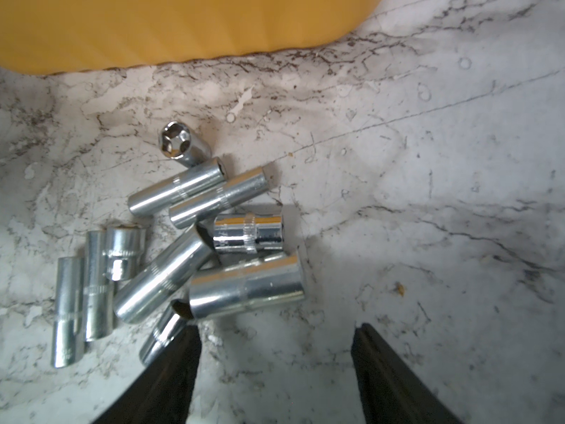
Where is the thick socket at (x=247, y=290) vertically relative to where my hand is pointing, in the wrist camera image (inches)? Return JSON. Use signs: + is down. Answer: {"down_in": -0.7}
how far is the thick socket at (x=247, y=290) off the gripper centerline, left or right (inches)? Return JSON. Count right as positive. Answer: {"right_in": -0.5}
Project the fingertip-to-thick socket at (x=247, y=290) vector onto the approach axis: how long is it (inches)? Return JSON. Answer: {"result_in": 0.4}
